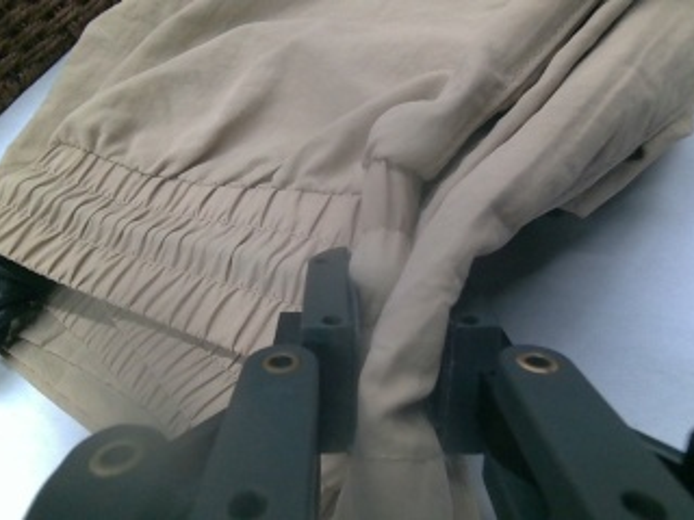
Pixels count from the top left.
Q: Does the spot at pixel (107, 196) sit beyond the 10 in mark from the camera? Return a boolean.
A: false
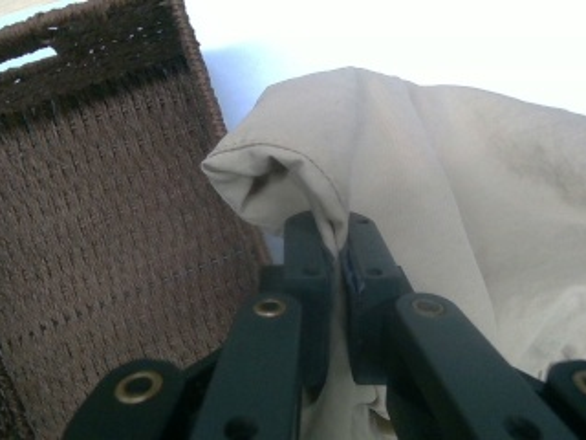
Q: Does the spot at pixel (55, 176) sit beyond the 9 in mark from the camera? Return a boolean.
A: true
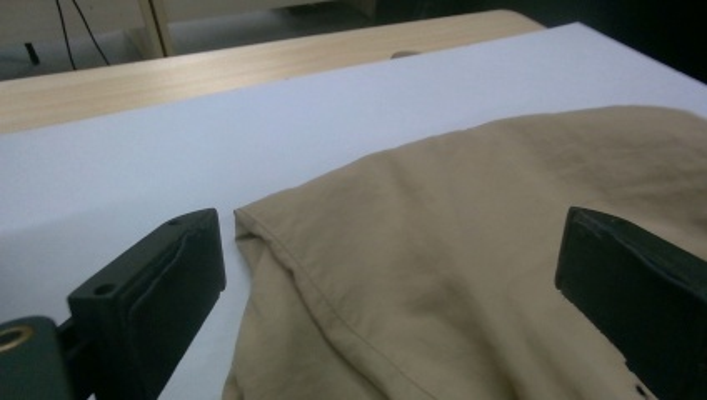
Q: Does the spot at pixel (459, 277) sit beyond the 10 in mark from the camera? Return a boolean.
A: false
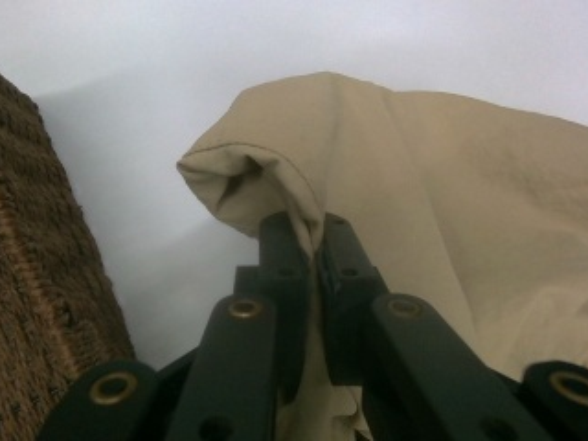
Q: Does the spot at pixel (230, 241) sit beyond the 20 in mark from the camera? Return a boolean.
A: false
